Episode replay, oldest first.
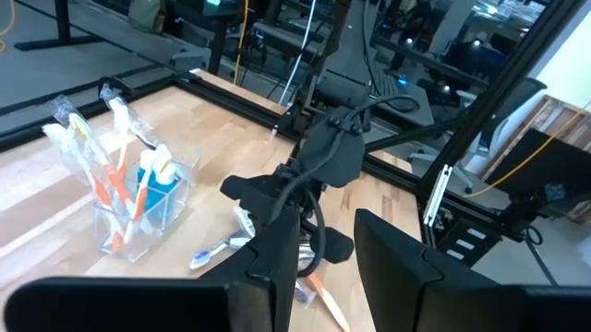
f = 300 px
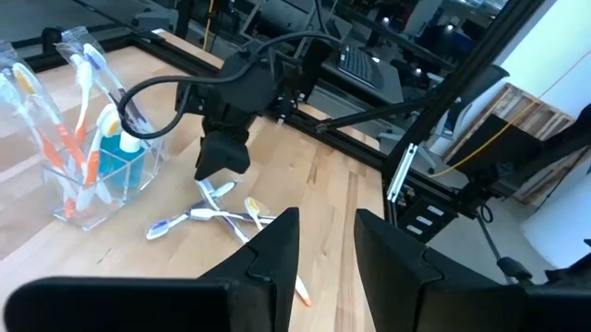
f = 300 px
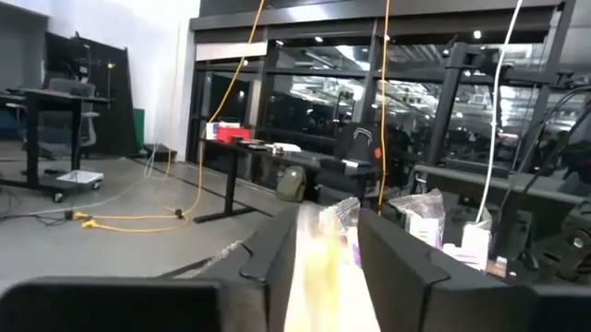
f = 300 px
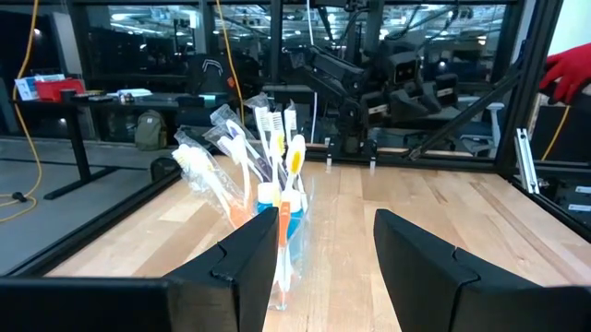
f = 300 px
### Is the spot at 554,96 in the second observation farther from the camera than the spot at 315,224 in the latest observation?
yes

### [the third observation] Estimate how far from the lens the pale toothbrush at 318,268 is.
about 0.133 m

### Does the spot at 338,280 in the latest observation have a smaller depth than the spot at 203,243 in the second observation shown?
yes

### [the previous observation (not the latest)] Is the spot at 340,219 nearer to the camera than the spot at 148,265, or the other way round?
the spot at 340,219

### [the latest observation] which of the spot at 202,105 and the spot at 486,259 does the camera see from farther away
the spot at 202,105

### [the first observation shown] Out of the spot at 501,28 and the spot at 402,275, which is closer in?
the spot at 402,275

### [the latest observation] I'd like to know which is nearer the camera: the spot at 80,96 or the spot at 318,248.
the spot at 318,248

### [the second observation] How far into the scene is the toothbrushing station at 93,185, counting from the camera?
about 0.327 m

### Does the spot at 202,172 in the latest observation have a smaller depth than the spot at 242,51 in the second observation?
yes

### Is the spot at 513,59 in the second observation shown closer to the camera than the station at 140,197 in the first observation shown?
no

